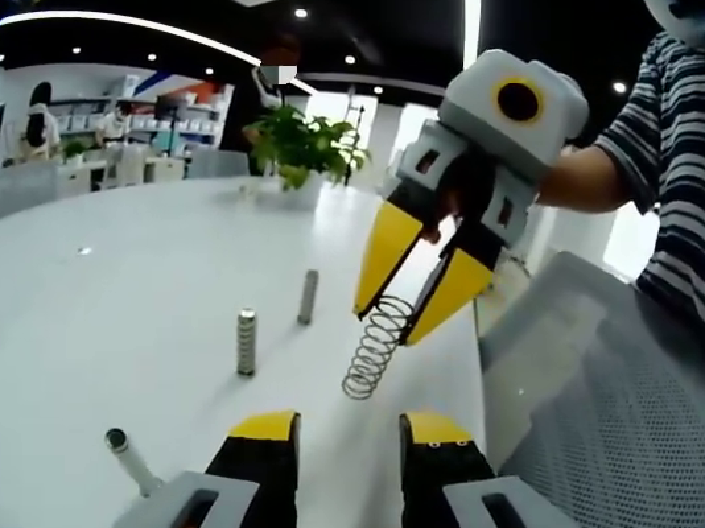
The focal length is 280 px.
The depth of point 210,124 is 429 cm.
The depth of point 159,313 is 23 cm.
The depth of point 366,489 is 13 cm.
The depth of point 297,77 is 450 cm.
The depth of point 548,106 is 10 cm.
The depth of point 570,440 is 15 cm.
